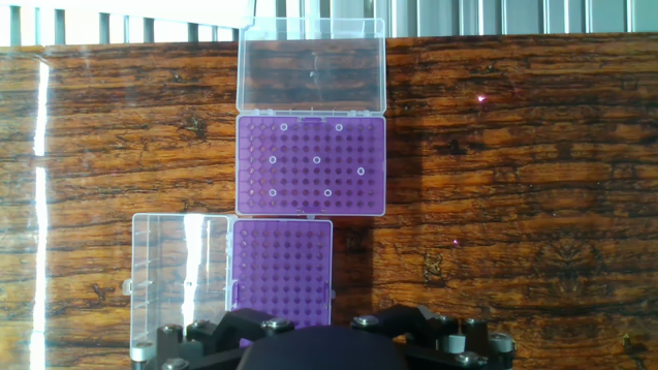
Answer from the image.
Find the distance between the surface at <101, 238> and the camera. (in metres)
0.421m
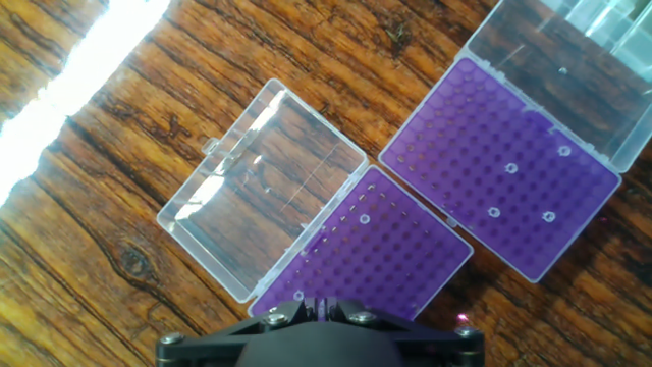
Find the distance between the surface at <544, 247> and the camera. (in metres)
0.277m
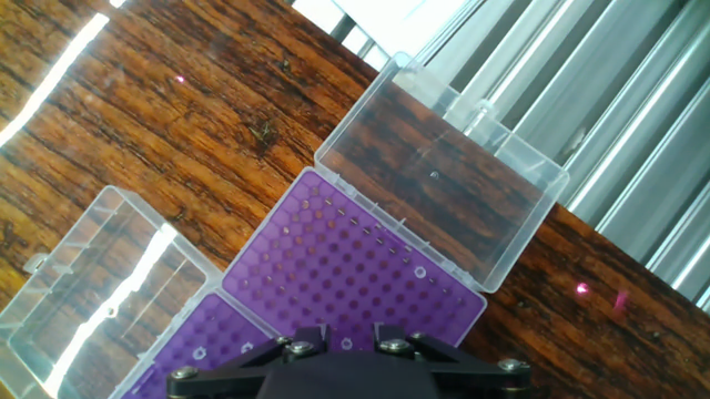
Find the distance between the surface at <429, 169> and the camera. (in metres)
0.313m
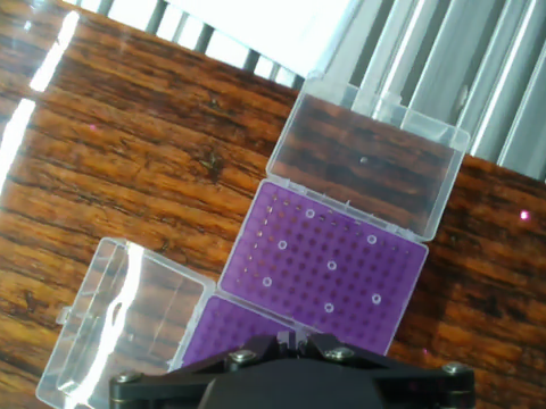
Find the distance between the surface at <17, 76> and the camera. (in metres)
0.401m
